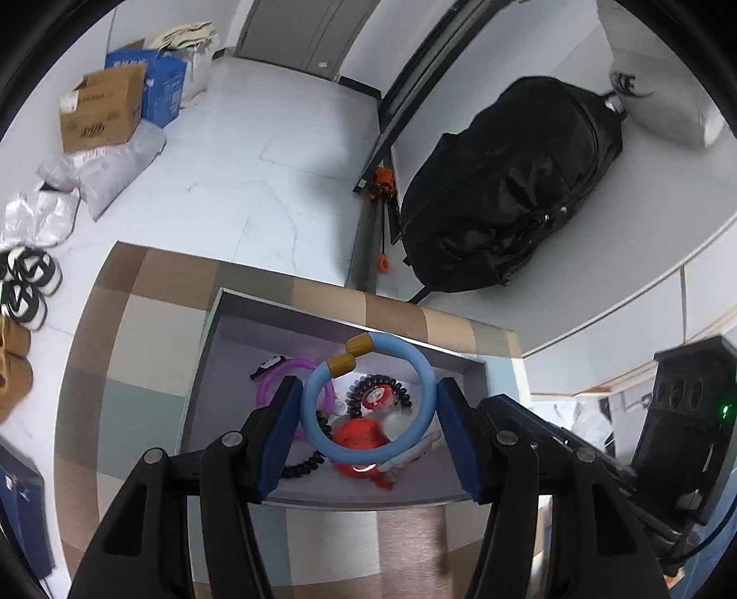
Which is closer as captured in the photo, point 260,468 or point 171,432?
point 260,468

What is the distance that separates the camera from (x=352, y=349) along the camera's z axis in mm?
125

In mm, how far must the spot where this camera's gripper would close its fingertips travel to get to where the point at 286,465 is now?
83

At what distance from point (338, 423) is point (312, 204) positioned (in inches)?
33.54

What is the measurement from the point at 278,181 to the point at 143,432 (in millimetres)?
931

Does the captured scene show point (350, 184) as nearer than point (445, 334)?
No

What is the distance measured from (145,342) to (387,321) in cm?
19.5

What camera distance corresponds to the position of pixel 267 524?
0.132m

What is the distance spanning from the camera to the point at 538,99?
0.883 ft

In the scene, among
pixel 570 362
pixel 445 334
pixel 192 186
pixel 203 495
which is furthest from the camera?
pixel 192 186

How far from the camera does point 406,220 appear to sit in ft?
1.779

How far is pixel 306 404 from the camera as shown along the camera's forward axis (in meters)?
0.110

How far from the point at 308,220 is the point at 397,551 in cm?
86.5

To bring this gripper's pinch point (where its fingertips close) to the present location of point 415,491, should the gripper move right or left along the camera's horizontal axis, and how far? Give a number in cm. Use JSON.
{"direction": "right", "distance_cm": 3.6}

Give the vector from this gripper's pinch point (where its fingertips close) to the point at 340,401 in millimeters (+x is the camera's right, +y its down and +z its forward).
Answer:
(-19, 26, 60)

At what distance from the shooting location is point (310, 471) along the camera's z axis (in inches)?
6.15

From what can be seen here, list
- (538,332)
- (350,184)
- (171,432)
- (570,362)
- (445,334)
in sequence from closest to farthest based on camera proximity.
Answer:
(171,432)
(445,334)
(538,332)
(570,362)
(350,184)

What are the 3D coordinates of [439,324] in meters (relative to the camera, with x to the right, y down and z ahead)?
(0.072, 0.010, 0.277)

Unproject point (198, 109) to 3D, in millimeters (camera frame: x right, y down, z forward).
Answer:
(-766, -923, 858)

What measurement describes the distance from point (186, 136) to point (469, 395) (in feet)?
3.995

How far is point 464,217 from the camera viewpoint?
39.7 cm

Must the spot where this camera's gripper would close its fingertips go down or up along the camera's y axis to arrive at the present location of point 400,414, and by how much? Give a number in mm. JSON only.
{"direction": "down", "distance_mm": 35}

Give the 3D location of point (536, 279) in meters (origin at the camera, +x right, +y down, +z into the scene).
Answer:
(0.289, -0.060, 0.423)

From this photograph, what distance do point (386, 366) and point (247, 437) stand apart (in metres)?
0.136

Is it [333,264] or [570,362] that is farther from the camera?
[333,264]

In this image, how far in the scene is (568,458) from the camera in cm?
6.3

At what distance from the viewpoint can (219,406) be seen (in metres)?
0.152
